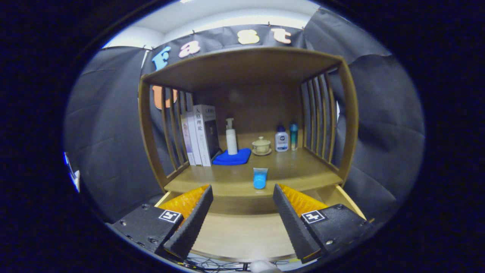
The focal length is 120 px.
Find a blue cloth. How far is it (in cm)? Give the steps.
Position in the image: (224, 159)
Edges: (214, 159), (249, 155)
Span in the image = √((249 - 214)² + (159 - 155)²) = 35 px
Real span ≈ 14.5 cm
Distance from the camera = focal length × real span / span in the image = 120 × 14.5 / 35 = 49.7 cm
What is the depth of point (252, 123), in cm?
57.0
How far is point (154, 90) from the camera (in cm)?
83.6
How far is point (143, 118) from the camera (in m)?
0.24
